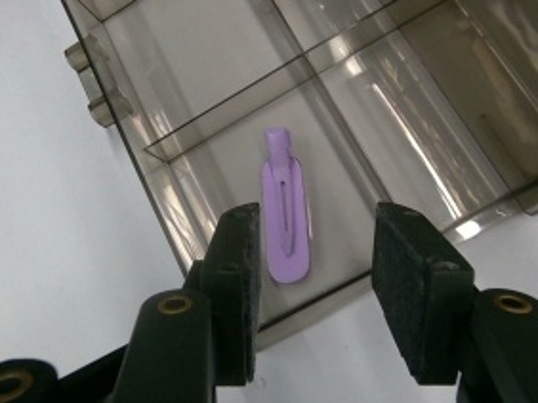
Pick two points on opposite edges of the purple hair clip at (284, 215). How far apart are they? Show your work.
Physical span ≈ 5.3 cm
Endpoints: (281, 128), (288, 283)
Span in pixels = √((288 - 281)² + (283 - 128)²) = 155 px
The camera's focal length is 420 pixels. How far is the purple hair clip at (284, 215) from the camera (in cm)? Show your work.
Distance = focal length × physical span / span in pixels = 420 × 5.3 / 155 = 14.4 cm
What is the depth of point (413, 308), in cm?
7.6
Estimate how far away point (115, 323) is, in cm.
15.3
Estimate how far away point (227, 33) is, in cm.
16.2
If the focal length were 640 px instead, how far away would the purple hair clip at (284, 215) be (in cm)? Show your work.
Distance = focal length × physical span / span in pixels = 640 × 5.3 / 155 = 21.9 cm
